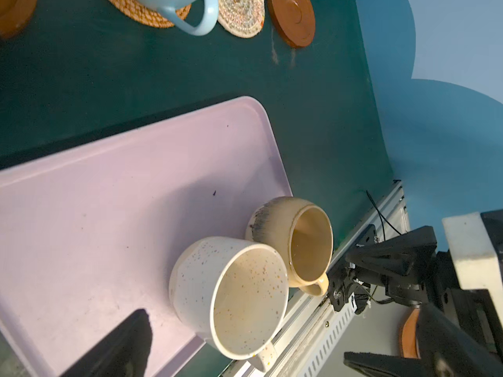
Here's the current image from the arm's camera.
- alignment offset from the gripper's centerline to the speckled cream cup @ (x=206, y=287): left 6 cm; down 9 cm
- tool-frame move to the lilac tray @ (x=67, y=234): left 17 cm; down 5 cm; forward 11 cm
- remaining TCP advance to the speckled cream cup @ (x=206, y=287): 9 cm
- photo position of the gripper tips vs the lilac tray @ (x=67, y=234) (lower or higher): lower
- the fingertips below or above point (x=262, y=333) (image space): above
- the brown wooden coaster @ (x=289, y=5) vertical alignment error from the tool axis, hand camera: up 11 cm
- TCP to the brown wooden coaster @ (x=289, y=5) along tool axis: 43 cm
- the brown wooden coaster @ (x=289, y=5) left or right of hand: right
